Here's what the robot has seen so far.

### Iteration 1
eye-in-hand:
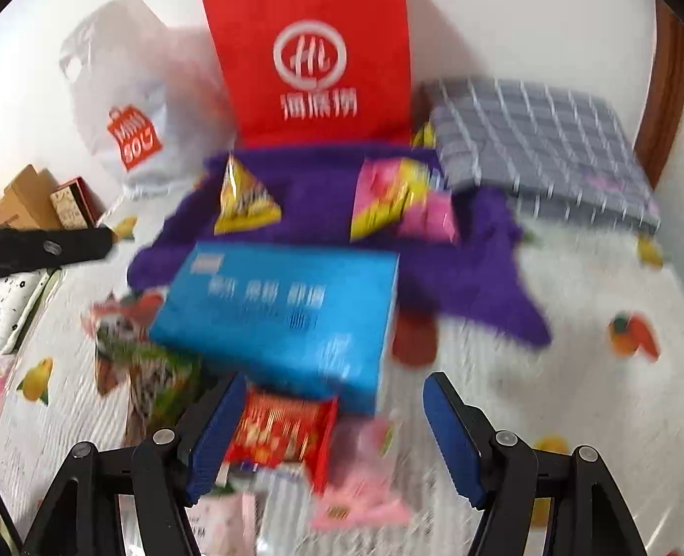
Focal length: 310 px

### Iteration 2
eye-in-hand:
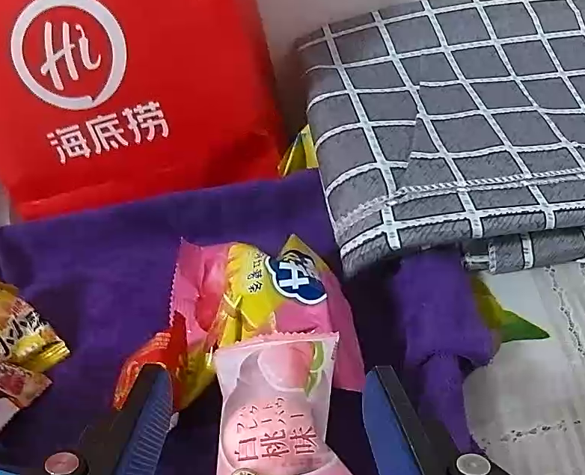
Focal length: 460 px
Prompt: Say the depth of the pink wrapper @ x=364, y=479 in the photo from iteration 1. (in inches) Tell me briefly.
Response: Somewhere near 5.4 in.

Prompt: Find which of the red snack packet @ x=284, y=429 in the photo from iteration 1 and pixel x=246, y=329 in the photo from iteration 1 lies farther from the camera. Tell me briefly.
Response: Pixel x=246, y=329 in the photo from iteration 1 lies farther out.

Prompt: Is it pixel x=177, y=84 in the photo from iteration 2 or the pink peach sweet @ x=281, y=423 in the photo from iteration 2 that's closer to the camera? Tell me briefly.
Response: The pink peach sweet @ x=281, y=423 in the photo from iteration 2.

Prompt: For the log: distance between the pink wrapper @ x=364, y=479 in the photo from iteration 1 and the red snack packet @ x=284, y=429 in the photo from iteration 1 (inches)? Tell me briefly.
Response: Somewhere around 2.0 in.

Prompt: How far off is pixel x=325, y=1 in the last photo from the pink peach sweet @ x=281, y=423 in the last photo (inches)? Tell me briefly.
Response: ~12.7 in

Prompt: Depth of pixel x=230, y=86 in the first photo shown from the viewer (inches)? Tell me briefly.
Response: I'd say 12.4 in.

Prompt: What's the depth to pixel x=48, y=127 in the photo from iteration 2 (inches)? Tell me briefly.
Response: The depth is 11.3 in.

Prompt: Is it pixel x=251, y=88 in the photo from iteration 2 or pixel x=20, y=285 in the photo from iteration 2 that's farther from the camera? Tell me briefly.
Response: Pixel x=20, y=285 in the photo from iteration 2 is further away.

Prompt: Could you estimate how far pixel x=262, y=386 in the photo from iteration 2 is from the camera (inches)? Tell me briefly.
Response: I'd estimate 6.7 in.

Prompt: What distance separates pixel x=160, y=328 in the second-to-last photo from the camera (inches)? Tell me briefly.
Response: 6.8 in or so.

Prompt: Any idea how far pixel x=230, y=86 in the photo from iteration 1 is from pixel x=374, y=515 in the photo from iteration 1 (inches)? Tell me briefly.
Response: ~17.4 in

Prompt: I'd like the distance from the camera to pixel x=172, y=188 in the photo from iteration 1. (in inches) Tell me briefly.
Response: Roughly 16.2 in.

